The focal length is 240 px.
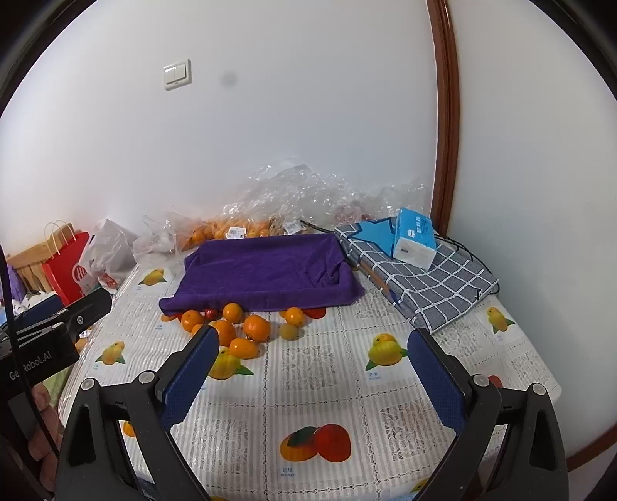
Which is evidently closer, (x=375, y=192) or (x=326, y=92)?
(x=326, y=92)

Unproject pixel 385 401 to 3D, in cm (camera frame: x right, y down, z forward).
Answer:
(9.4, 18.3, 26.2)

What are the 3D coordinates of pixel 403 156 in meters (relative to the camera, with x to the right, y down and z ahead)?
(0.286, -0.331, 0.655)

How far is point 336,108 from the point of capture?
0.571m

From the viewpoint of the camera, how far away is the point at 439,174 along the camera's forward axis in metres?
0.663

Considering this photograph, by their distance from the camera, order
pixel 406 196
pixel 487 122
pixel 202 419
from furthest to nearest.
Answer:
pixel 406 196, pixel 487 122, pixel 202 419

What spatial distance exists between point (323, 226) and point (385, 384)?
0.432 m

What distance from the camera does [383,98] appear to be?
0.556m

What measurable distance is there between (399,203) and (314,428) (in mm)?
643

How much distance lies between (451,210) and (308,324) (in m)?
0.630

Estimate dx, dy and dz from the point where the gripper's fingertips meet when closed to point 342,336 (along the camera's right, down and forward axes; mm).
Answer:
(46, 82, 235)

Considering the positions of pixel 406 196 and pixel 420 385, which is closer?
pixel 420 385

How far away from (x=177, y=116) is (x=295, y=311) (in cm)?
65.4

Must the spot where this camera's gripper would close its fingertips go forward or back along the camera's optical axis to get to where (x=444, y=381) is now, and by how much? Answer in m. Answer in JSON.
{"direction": "back", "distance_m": 0.055}

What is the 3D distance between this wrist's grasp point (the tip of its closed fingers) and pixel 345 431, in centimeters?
20.3

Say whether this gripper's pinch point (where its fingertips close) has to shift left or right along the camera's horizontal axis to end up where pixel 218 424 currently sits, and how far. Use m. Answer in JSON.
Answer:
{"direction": "left", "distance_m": 0.124}

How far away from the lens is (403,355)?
32.0cm

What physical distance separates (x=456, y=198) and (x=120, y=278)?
1145mm

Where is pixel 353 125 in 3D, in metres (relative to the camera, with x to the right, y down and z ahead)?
(0.116, -0.394, 0.600)

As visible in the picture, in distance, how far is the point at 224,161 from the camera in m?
0.624

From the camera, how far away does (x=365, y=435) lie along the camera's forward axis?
0.745 ft

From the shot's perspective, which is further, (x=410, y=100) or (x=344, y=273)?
(x=410, y=100)

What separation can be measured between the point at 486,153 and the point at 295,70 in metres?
0.576

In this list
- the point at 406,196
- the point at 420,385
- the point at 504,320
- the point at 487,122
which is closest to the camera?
the point at 420,385

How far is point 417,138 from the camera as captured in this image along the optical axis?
2.046 ft

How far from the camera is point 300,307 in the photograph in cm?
41.2

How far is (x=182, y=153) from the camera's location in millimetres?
590
